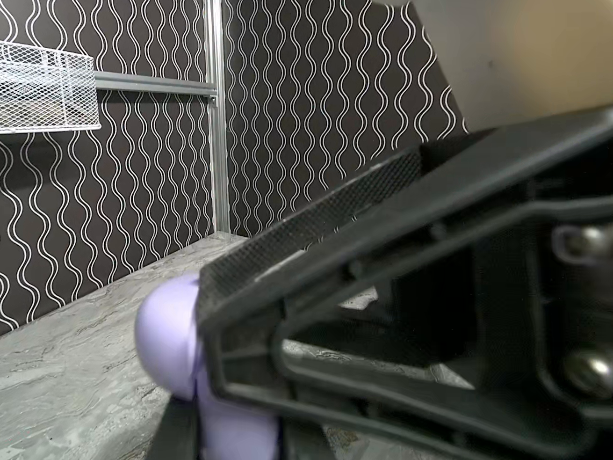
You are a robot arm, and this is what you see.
Q: Looking at this photo, what's the depth of the spot at [129, 172], in inches?
A: 26 in.
Q: The spot at [256, 372]: more than 4.8 in from the lens or not? True or false?
A: False.
Q: Length of the straight line joining the spot at [272, 153] and the spot at [485, 35], in inches?
A: 31 in.
